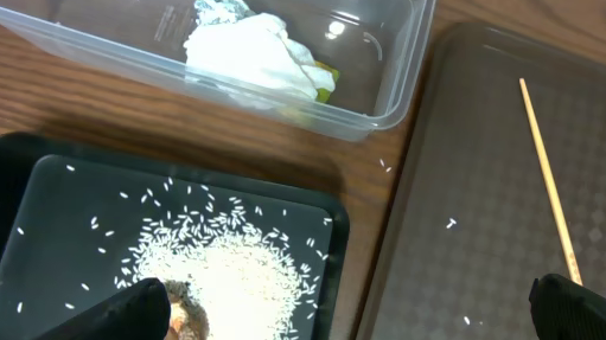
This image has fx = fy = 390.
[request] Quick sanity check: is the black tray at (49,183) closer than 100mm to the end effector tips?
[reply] No
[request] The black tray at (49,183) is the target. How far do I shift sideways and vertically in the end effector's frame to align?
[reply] Left: 246mm, then down: 81mm
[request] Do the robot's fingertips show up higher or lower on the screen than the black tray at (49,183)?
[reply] Lower
